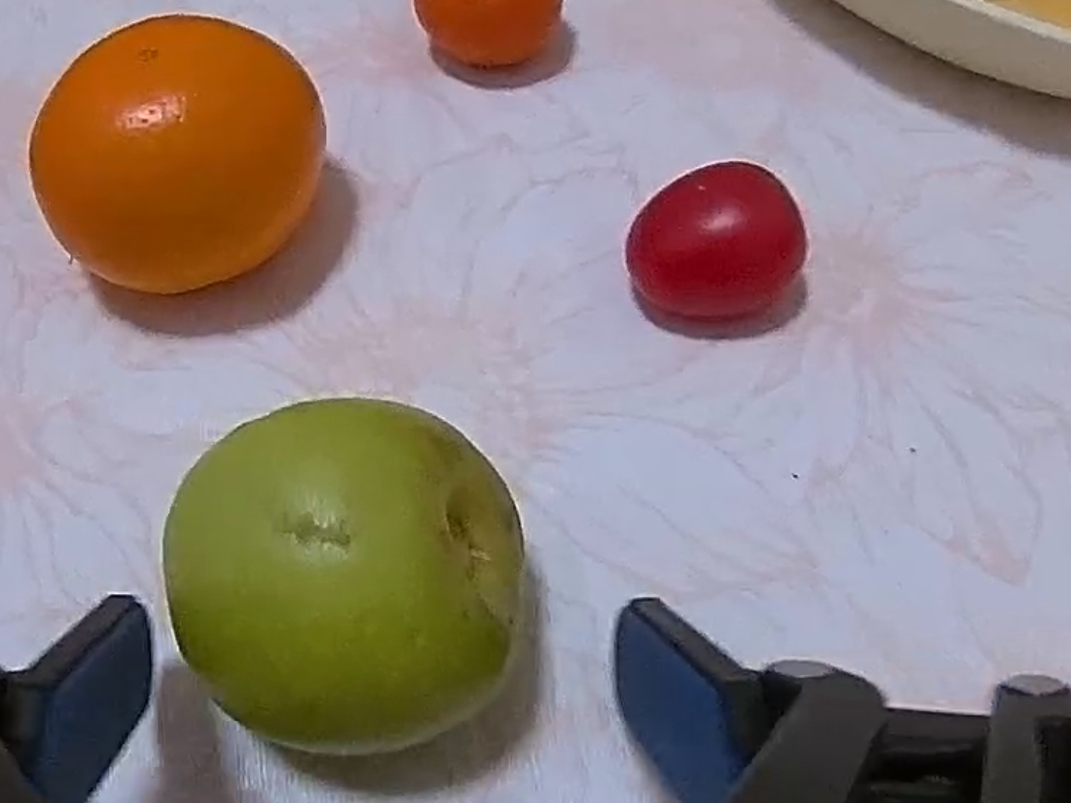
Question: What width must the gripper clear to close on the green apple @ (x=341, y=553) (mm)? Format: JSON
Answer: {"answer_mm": 49}

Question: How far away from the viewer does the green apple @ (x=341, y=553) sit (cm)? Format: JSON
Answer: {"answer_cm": 13}

